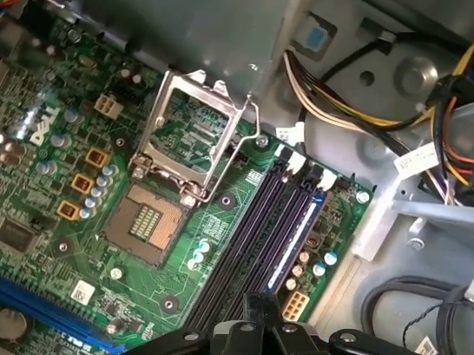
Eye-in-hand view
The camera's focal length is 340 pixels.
### How wide is the open processor socket from the gripper's point of view (cm)?
Roughly 4.1cm.

### what is distance between the open processor socket at (144, 220) and the green motherboard at (45, 203)
Measure in cm.
Roughly 6.3cm.

### Pick the nearer of the ram and the green motherboard.
The ram.

### Where along the depth axis is the open processor socket, counting from the camera (cm)?
Roughly 21.3cm.

